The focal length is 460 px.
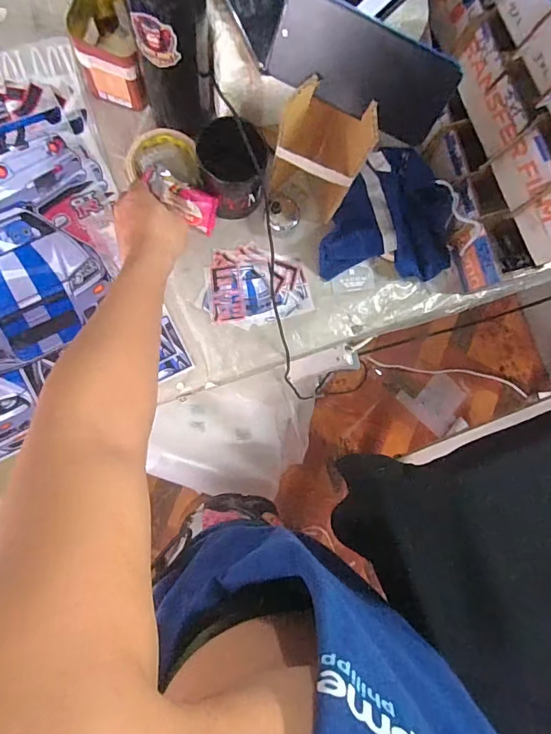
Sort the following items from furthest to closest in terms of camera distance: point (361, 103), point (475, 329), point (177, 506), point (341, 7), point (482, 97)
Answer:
point (475, 329)
point (177, 506)
point (482, 97)
point (361, 103)
point (341, 7)

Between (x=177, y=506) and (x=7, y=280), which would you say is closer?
(x=7, y=280)

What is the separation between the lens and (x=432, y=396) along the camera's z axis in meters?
1.409

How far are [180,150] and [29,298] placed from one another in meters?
0.274

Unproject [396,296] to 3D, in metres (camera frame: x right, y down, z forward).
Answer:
(0.164, -0.096, 0.616)

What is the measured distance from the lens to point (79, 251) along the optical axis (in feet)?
1.902

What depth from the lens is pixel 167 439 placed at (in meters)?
0.913

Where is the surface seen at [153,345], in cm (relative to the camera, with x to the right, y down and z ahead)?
(-11.1, -2.0, 41.4)

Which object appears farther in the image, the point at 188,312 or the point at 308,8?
the point at 188,312

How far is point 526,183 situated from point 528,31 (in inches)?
5.81

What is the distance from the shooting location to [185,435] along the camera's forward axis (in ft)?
3.042

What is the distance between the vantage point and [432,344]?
55.42 inches

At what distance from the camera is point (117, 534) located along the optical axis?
9.04 inches

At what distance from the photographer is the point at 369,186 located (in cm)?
59.7

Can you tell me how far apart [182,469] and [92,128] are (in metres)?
0.547

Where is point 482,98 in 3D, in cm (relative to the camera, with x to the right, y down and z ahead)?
(24.5, -31.7, 53.7)

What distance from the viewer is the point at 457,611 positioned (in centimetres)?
48.2

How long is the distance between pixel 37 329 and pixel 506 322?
53.23 inches

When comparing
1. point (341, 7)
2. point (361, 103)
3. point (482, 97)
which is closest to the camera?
point (341, 7)

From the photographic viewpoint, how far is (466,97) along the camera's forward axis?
1.842 feet

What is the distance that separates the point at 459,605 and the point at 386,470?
0.157 meters

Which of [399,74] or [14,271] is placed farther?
[14,271]

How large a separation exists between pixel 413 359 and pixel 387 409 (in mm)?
173
